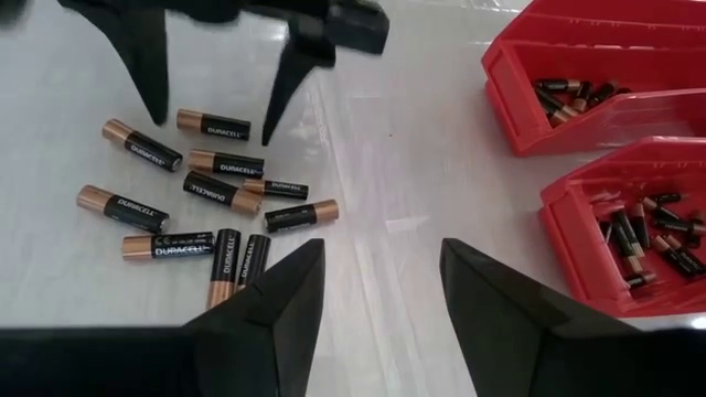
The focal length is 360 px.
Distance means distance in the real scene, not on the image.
The segment joining point (194, 85) and point (247, 25) has a length of 7.7 cm.
Of the two, point (492, 118) and point (450, 346), the farther is point (492, 118).
From point (22, 259) to point (492, 118) it is 35.7 cm.
Measured from the camera, the closer of point (213, 73) and point (22, 259) is point (22, 259).
Point (247, 25) is at a depth of 30.2 cm.
Point (87, 51) appears at a camera distance of 25.6 cm.
